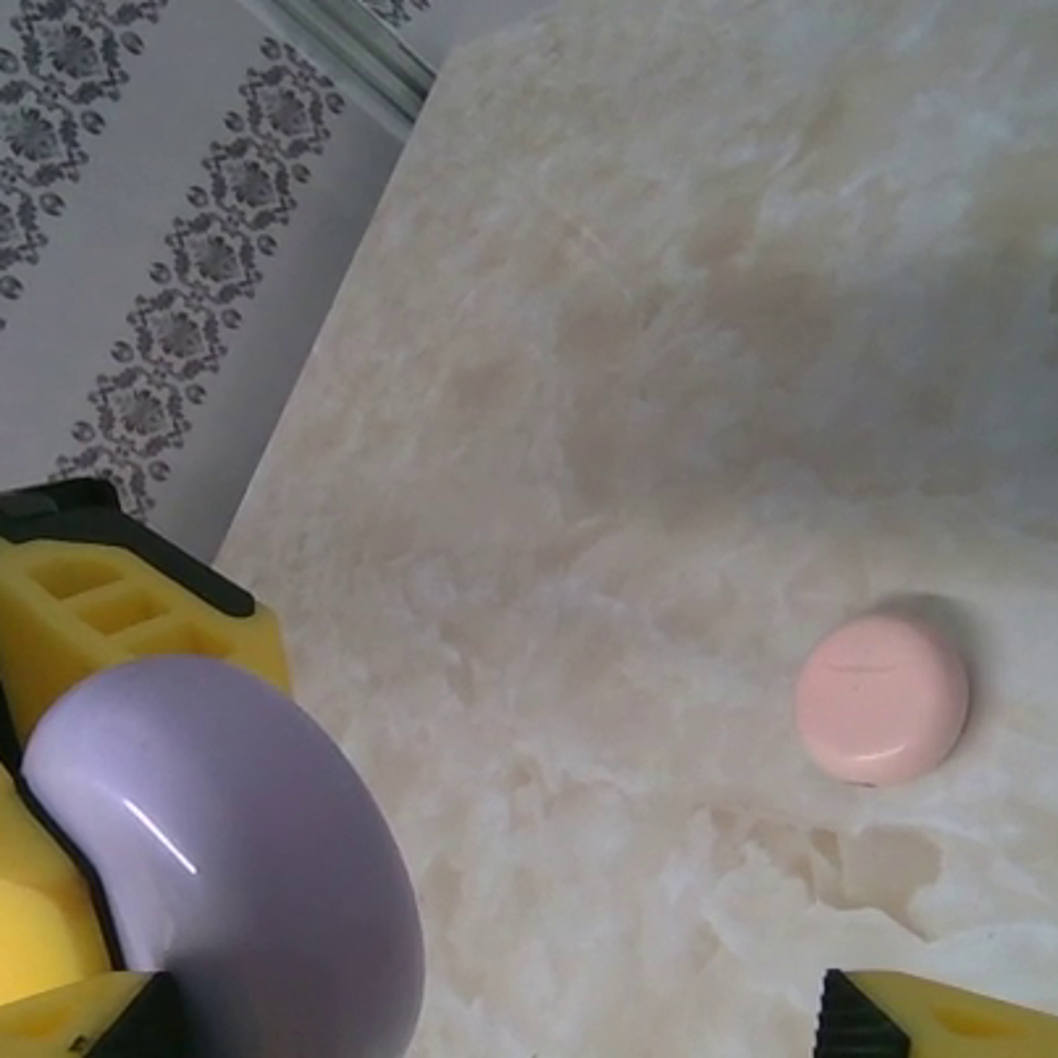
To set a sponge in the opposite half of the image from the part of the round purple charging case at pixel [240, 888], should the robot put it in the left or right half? right
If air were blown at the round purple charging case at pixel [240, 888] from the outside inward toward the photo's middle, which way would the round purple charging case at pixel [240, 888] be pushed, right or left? right
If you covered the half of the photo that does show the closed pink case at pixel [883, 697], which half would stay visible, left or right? left
